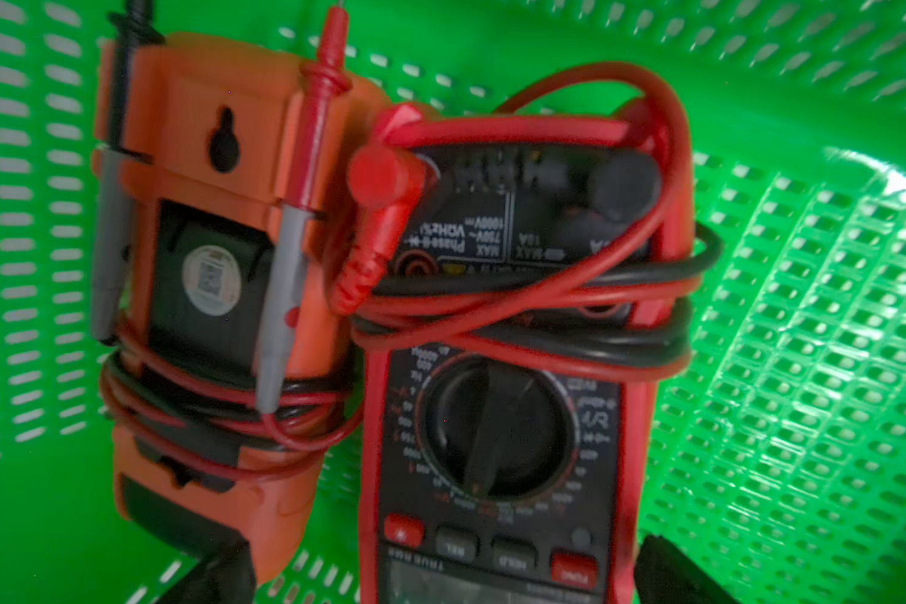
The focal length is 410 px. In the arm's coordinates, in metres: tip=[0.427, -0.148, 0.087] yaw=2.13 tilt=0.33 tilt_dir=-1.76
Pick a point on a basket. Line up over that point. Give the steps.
Basket: pixel (853, 513)
Where the gripper would land: (459, 507)
Error right in the image: about 0.124 m
Error up in the image: about -0.019 m
Image right, in the arm's axes = (cos(yaw), sin(yaw)) = (cos(2.13), sin(2.13)) = (-0.531, 0.848)
Image up, in the arm's axes = (-sin(yaw), cos(yaw)) = (-0.848, -0.531)
Move = error right * image right + error up * image up = 0.124 * (-0.531, 0.848) + (-0.019) * (-0.848, -0.531) = (-0.050, 0.115) m
Target = tip + move = (0.427, -0.148) + (-0.050, 0.115) = (0.377, -0.033) m
Length of the move = sqrt((-0.050)^2 + 0.115^2) = 0.125 m
Lined up to begin with (within 0.02 m)? 0.125 >= 0.02, so no
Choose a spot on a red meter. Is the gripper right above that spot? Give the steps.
Red meter: pixel (514, 279)
Where the gripper would land: (459, 507)
Error right in the image: about 0.013 m
Error up in the image: about 0.061 m
Image right, in the arm's axes = (cos(yaw), sin(yaw)) = (cos(2.13), sin(2.13)) = (-0.531, 0.848)
Image up, in the arm's axes = (-sin(yaw), cos(yaw)) = (-0.848, -0.531)
Move = error right * image right + error up * image up = 0.013 * (-0.531, 0.848) + 0.061 * (-0.848, -0.531) = (-0.059, -0.021) m
Target = tip + move = (0.427, -0.148) + (-0.059, -0.021) = (0.368, -0.169) m
Length of the move = sqrt((-0.059)^2 + (-0.021)^2) = 0.063 m
Lined up (within 0.02 m)? 0.063 >= 0.02, so no
